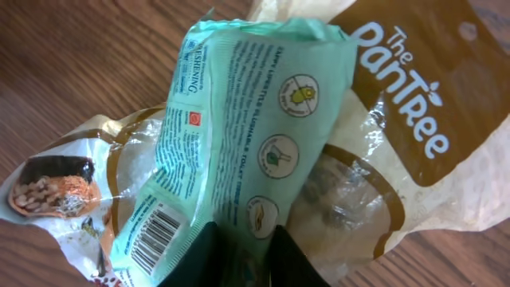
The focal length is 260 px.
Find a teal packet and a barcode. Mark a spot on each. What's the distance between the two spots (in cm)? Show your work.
Teal packet: pixel (263, 75), depth ≈ 8.3 cm
Barcode: pixel (162, 224), depth ≈ 10.8 cm
Difference in the image plane ≈ 6.9 cm
Depth difference = 10.8 - 8.3 = 2.5 cm
Distance = √(difference in the image plane² + depth difference²) = √(6.9² + 2.5²) = 7.3 cm
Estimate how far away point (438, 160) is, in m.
0.09
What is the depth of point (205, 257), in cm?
6.8
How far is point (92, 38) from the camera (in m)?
0.15
